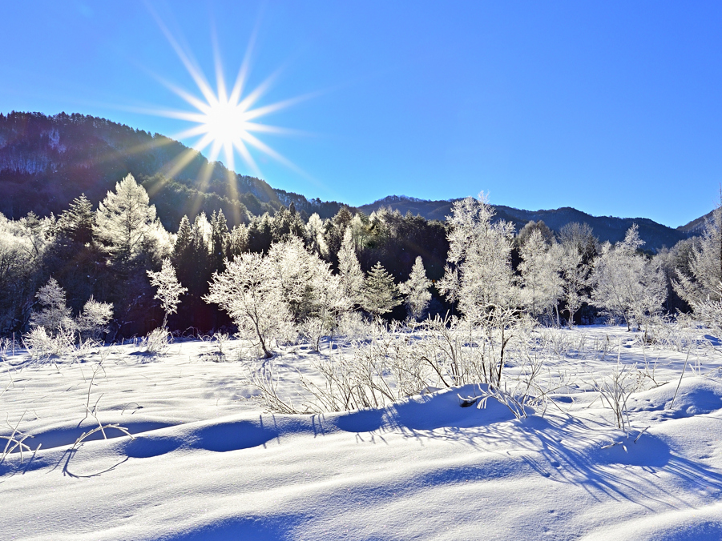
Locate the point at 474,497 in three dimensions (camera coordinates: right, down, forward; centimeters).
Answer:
(48, 95, 145)

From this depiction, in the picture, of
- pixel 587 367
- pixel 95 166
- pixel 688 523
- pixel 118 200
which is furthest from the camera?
pixel 95 166

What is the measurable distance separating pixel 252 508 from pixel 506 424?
1.87 metres

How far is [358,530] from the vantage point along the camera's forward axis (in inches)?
48.7

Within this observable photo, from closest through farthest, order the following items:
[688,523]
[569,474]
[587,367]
[688,523] < [569,474] < [587,367]

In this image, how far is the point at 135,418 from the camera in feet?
10.0

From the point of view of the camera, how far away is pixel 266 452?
7.03 ft

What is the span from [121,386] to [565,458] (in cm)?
542

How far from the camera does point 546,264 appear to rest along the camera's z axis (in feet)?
92.2

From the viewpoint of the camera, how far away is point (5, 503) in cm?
157

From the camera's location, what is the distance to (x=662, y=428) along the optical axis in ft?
7.17

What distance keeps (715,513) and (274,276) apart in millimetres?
13600

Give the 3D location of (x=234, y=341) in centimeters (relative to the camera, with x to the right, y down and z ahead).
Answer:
(-515, 290, 1454)

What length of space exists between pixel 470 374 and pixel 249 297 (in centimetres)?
799

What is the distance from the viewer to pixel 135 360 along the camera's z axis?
329 inches

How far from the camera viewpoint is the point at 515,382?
4937 millimetres

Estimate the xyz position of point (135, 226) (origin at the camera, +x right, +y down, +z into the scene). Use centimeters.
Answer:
(-1769, -343, 2816)

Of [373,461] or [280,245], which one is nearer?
[373,461]

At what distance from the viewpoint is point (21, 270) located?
24708mm

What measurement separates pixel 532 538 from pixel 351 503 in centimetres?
66

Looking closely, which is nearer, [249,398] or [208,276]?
[249,398]

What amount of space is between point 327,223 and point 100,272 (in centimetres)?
2223

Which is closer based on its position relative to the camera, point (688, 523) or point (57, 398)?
point (688, 523)
